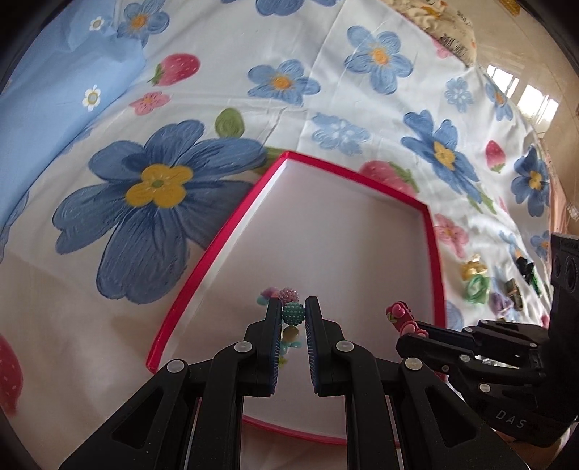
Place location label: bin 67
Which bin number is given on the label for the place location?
The label gives bin 67.
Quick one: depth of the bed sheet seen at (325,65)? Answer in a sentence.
The bed sheet seen at (325,65) sits about 13.6 inches away.
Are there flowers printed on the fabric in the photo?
Yes, the fabric has flowers printed on it.
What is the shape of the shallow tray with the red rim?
Rectangular with rounded corners
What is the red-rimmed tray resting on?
The floral fabric
